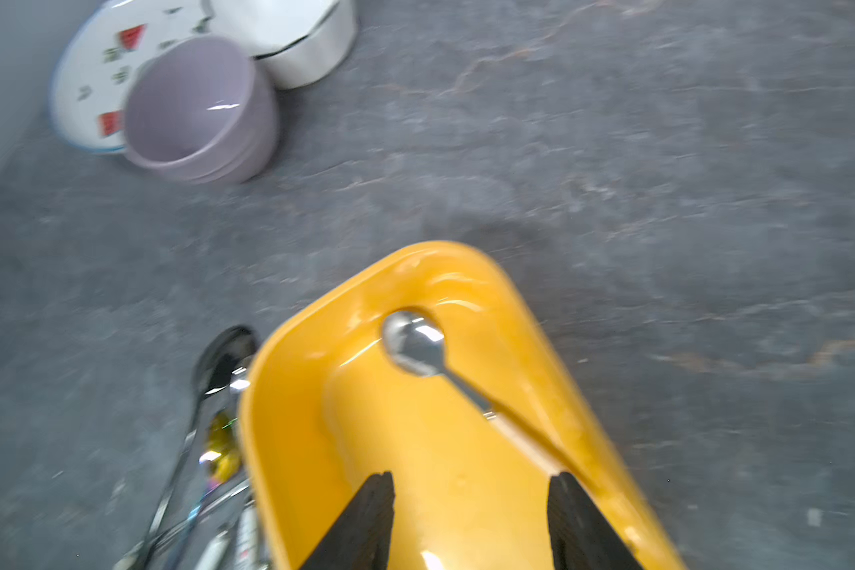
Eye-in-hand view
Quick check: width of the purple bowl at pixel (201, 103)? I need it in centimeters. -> 11.7 centimeters.
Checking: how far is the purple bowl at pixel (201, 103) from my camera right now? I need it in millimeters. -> 295 millimeters.
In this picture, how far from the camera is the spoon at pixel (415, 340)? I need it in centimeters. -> 23.2 centimeters.
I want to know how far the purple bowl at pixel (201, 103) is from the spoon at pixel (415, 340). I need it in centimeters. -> 28.0 centimeters.
